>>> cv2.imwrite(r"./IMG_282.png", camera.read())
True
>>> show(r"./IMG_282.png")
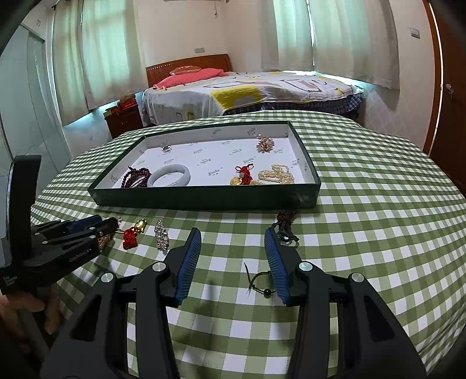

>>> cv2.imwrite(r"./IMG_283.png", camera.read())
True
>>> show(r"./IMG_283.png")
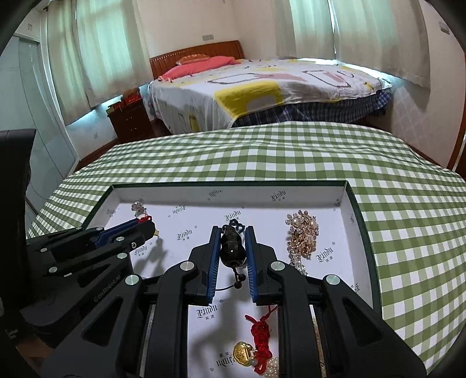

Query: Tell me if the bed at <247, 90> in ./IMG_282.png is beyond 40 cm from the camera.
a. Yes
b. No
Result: a. Yes
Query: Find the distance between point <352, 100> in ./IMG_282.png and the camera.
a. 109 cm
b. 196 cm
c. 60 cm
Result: a. 109 cm
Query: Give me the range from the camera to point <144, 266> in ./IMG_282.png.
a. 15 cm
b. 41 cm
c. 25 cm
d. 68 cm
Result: a. 15 cm
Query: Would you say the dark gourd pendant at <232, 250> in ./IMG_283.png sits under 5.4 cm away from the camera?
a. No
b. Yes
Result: a. No
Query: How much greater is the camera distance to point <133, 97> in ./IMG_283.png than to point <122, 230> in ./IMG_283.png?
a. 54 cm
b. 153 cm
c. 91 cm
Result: b. 153 cm
